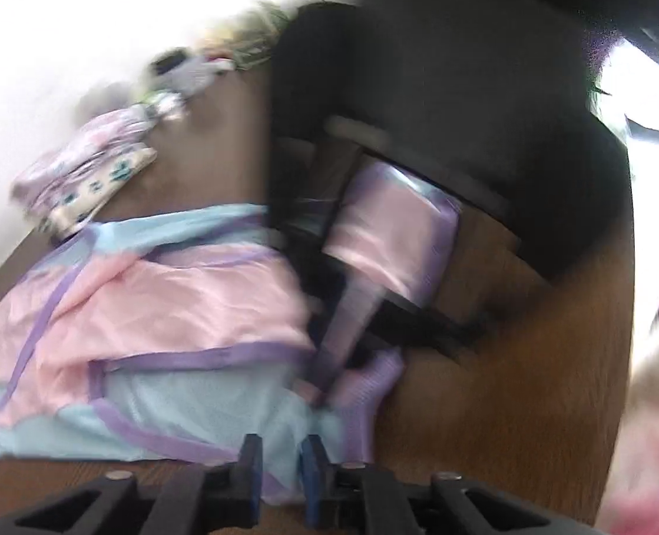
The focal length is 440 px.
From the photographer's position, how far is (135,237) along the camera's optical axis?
0.403 meters

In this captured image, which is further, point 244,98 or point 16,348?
point 244,98

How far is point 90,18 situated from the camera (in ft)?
2.169

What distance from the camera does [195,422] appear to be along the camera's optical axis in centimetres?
21.8

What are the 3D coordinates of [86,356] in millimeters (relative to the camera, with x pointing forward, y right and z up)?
(265, -167, -57)

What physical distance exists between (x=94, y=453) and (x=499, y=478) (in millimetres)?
224

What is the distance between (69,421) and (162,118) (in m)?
0.665

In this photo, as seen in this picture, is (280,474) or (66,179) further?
(66,179)

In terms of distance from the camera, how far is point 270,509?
172mm

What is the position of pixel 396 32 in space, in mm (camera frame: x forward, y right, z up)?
(107, 20, 65)

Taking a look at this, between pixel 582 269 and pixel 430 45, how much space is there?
0.072 metres

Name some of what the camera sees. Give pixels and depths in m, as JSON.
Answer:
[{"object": "brown wooden table", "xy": [487, 387], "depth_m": 0.184}]

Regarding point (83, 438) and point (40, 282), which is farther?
point (40, 282)

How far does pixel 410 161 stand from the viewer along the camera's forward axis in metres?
0.120

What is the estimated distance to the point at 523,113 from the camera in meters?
0.102

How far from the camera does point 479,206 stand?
0.116 m

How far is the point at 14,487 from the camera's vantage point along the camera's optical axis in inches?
8.90

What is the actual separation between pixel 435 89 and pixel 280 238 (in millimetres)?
69
